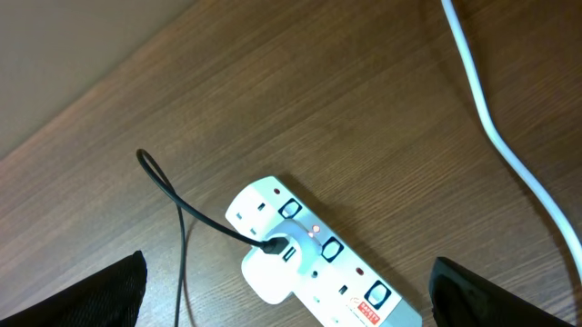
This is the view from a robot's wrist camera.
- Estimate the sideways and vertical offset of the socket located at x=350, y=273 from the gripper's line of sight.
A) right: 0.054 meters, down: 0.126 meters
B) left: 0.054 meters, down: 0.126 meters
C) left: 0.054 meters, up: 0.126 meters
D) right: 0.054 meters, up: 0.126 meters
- A
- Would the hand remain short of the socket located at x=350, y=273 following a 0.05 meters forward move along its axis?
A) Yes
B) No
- A
